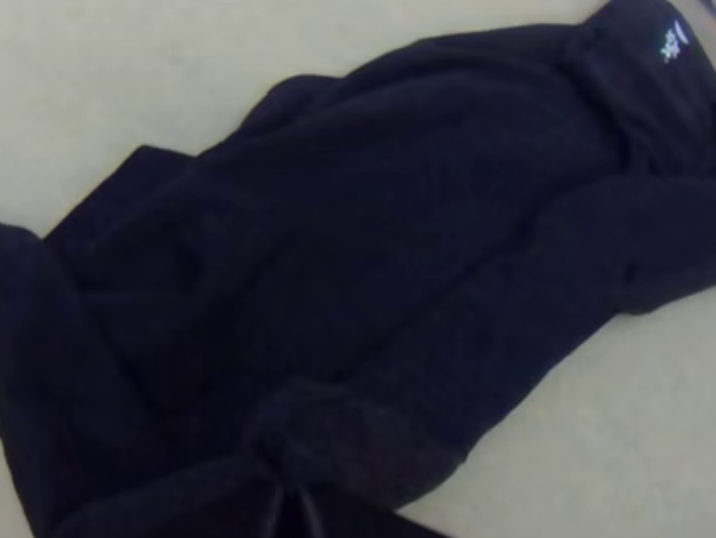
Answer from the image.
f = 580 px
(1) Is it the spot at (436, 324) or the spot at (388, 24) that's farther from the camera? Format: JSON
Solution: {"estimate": "spot at (388, 24)"}
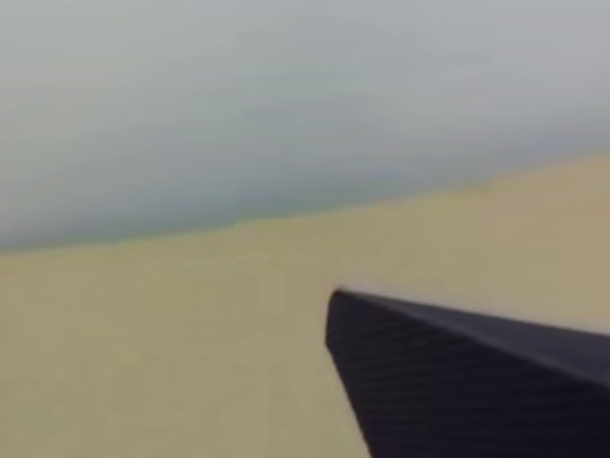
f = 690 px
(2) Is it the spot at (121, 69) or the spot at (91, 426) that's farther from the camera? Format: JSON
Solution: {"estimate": "spot at (121, 69)"}
